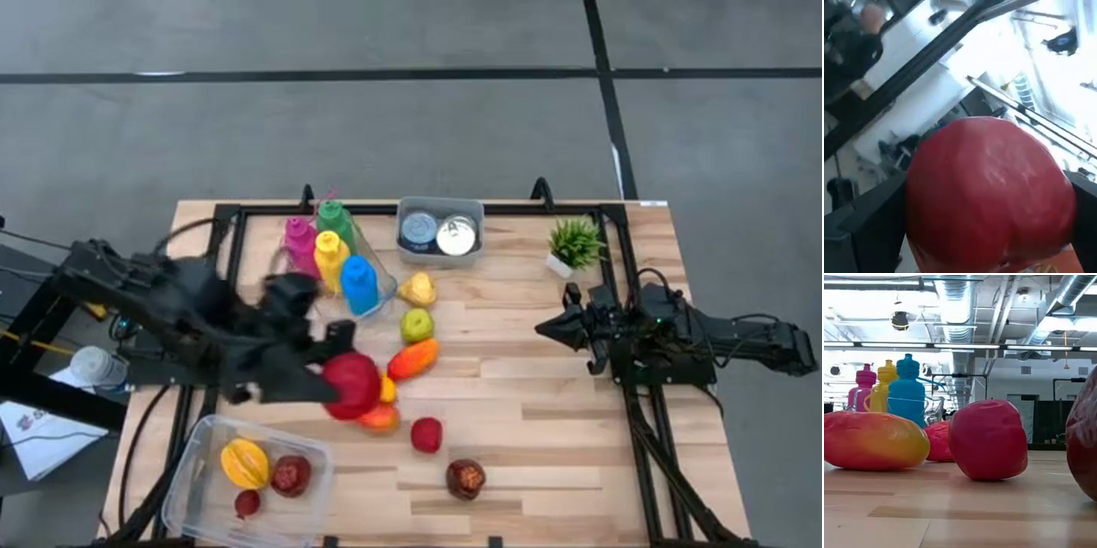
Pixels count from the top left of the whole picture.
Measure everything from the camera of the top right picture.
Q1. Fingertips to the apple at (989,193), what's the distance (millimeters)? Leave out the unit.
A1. 34

